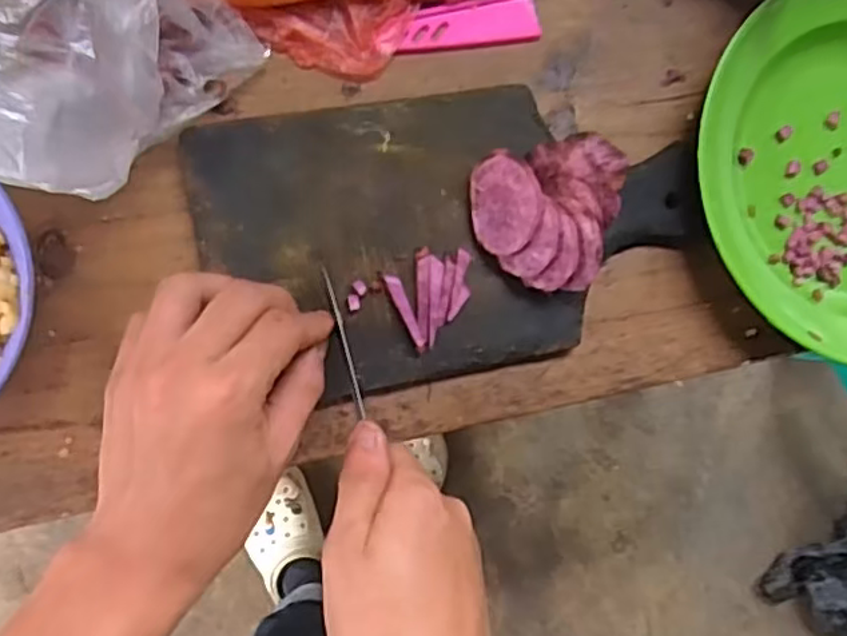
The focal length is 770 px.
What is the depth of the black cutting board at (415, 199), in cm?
39.2
